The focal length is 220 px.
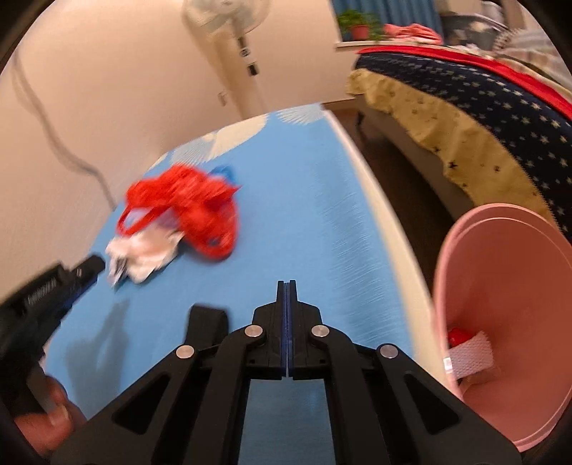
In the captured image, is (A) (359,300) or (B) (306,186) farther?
(B) (306,186)

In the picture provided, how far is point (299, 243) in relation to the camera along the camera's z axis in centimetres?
18.6

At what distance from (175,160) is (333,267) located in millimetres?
468

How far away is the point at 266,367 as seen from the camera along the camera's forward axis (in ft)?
0.209

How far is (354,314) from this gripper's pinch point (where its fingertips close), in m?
0.046

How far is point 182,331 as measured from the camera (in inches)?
6.11

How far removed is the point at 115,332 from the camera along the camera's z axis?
0.547 ft

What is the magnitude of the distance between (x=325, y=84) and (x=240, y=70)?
1.834ft

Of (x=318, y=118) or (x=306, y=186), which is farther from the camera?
(x=318, y=118)

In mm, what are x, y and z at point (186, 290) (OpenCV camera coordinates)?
(-92, 51, 185)

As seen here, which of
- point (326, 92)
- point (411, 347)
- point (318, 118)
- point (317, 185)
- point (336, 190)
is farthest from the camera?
point (326, 92)

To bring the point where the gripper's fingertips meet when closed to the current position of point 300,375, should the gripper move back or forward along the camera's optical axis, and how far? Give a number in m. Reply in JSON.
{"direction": "back", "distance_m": 0.065}

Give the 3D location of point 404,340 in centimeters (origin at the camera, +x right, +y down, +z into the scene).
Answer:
(7.0, 6.2, 10.5)

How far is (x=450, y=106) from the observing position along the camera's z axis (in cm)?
26.6

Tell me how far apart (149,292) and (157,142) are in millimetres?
506

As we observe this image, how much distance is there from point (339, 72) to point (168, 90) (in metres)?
1.098

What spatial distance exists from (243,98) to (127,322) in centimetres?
146.2

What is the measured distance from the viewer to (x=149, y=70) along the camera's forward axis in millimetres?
441

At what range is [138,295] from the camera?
0.196m

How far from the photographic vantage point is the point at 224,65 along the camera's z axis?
105.2 centimetres

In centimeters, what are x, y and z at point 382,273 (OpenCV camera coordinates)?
(6.5, 2.5, 13.8)

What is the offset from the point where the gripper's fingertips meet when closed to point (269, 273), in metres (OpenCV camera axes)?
(-0.014, -0.006, 0.045)

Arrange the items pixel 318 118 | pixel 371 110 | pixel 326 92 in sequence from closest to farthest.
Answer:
pixel 318 118 < pixel 371 110 < pixel 326 92

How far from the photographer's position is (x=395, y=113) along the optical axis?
0.531 metres

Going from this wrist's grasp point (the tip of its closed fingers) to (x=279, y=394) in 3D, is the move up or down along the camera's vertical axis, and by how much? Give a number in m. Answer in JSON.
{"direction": "down", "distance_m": 0.061}

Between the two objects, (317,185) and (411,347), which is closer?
(411,347)

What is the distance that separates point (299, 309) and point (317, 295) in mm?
60
